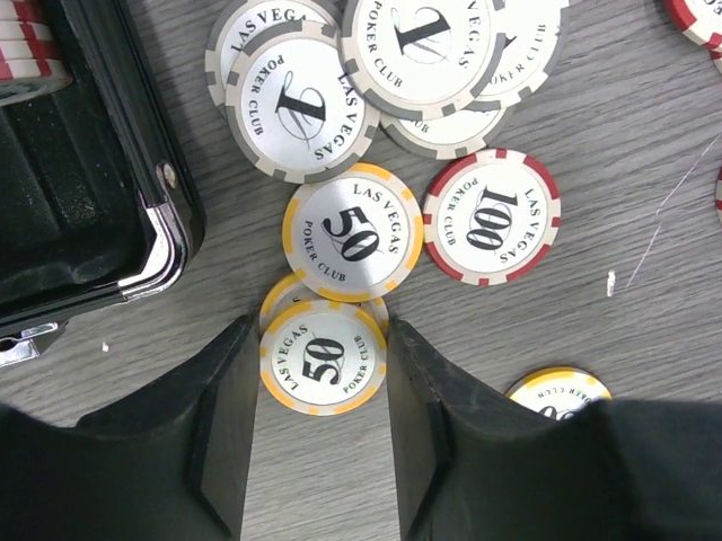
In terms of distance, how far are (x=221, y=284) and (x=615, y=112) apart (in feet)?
0.400

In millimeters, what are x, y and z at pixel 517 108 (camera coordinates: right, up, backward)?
(42, 44, -136)

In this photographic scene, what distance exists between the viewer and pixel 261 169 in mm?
128

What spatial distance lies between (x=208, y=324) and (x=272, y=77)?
0.247ft

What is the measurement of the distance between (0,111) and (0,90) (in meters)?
0.027

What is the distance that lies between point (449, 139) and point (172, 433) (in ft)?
0.342

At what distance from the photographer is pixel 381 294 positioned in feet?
0.475

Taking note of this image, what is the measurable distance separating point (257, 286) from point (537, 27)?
10.2cm

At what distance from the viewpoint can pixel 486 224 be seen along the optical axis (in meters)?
0.143

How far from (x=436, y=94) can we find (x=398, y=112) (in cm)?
1.0

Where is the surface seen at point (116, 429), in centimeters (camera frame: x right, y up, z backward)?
(-3.3, -2.2, -6.4)

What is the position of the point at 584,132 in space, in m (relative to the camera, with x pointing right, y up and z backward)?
(0.062, 0.038, -0.139)

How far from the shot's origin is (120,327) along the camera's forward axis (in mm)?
146

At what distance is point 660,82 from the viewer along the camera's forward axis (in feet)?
0.449

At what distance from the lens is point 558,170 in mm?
142

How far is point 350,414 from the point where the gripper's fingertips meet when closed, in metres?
0.035

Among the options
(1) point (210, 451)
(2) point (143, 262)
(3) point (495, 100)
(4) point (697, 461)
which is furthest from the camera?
(3) point (495, 100)

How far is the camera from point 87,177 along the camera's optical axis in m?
0.121

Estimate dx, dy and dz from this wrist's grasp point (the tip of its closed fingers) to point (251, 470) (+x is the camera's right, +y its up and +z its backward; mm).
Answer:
(-25, -52, -20)

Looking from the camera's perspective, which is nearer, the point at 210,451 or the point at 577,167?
the point at 210,451

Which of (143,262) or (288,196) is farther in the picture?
(288,196)

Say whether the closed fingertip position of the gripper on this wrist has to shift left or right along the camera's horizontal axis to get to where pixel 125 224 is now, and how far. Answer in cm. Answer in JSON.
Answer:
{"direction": "left", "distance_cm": 4.3}

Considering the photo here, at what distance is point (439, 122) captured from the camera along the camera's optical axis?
132 millimetres

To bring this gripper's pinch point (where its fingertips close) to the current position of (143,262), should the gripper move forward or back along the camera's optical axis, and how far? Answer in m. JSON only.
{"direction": "back", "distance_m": 0.045}

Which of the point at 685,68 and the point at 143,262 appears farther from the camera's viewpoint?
the point at 685,68

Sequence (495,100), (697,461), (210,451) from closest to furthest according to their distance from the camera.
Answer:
(697,461) → (210,451) → (495,100)

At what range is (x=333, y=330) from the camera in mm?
143
